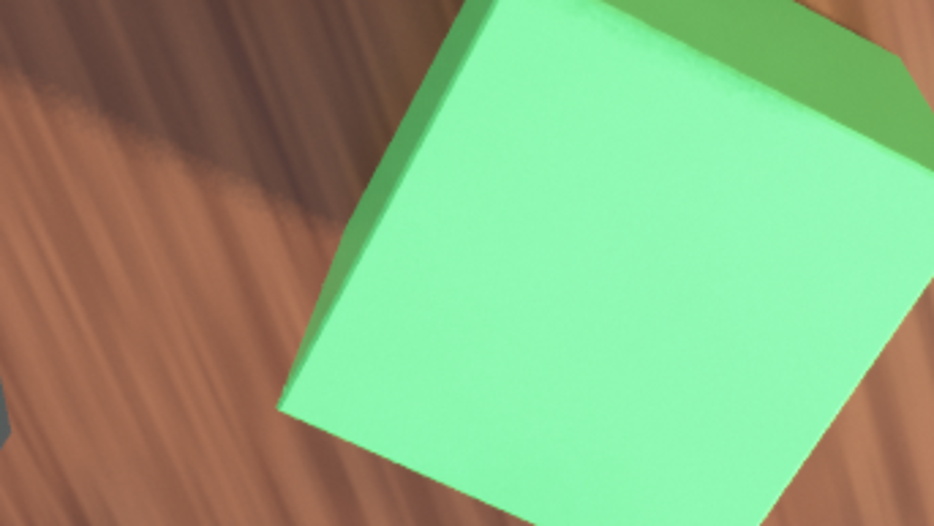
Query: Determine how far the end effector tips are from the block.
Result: From the end effector fingertips to the block it is 2.6 centimetres.
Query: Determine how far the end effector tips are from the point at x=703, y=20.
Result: From the end effector fingertips to the point at x=703, y=20 it is 4.5 centimetres.
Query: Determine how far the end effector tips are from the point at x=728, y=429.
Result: From the end effector fingertips to the point at x=728, y=429 it is 3.6 centimetres.
